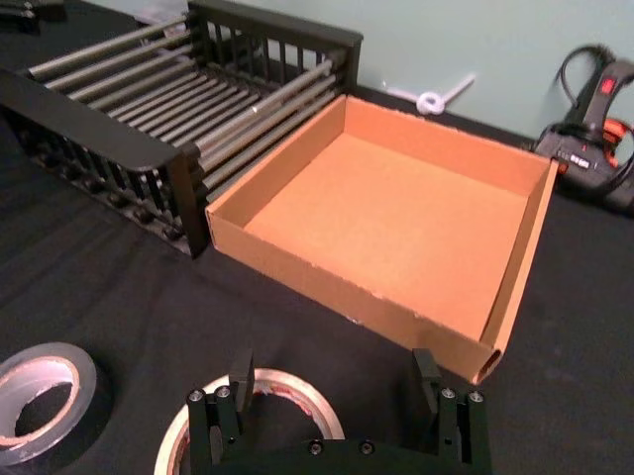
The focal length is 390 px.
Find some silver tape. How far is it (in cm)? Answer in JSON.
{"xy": [73, 367], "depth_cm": 19.9}
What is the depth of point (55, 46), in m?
0.560
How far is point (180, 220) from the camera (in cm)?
25.4
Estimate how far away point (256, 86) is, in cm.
44.5
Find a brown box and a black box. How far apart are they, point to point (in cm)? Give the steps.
Brown box: pixel (297, 263), depth: about 24.2 cm
Black box: pixel (88, 120), depth: about 24.9 cm
Gap in the image plane: about 16.3 cm
Depth gap = 24.9 - 24.2 = 0.7 cm
Straight-line distance = sqrt(gap in the image plane^2 + depth gap^2) = sqrt(16.3^2 + 0.7^2) = 16.3 cm
